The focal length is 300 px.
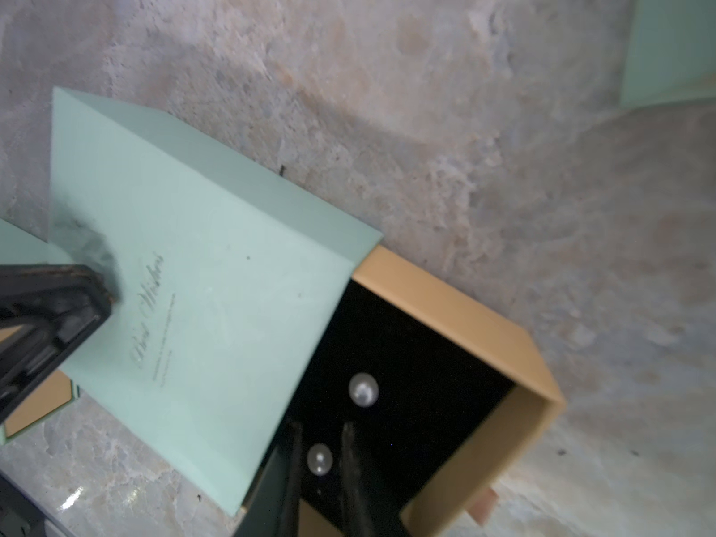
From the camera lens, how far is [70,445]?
182mm

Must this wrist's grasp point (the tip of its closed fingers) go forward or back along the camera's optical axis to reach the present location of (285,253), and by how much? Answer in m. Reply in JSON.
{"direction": "back", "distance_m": 0.026}

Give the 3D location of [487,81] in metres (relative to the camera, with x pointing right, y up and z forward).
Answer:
(0.032, 0.044, 0.080)

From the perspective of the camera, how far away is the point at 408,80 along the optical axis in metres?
0.084

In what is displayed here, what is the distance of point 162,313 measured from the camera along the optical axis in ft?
0.273

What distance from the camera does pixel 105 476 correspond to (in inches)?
7.00

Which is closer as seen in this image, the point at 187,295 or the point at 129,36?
the point at 187,295

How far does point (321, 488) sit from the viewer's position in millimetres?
98

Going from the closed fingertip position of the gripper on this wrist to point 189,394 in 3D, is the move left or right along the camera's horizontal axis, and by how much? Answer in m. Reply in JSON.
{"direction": "left", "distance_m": 0.042}

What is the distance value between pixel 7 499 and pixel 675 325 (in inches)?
16.89

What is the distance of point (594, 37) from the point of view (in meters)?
0.074

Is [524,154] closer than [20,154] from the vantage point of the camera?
Yes

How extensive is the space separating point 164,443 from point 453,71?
0.455ft

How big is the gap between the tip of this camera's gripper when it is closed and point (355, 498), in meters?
0.031

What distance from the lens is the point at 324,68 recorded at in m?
0.089

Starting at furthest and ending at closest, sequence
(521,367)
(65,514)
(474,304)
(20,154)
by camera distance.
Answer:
(65,514) > (20,154) > (474,304) > (521,367)

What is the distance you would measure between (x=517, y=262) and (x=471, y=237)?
0.044 feet

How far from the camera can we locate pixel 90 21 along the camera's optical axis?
104 mm

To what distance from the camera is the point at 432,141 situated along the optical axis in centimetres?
8.7

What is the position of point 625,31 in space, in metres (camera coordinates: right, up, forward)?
(0.057, 0.048, 0.072)

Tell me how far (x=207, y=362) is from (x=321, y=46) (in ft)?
0.303

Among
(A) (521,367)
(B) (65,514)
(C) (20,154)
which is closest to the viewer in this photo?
(A) (521,367)

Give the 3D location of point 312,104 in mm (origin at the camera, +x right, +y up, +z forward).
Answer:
(-15, 47, 92)

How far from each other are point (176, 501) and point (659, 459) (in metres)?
0.212

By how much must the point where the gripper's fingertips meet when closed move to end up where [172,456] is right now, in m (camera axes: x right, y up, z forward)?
(-0.053, -0.009, 0.002)

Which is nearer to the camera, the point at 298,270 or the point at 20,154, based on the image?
the point at 298,270
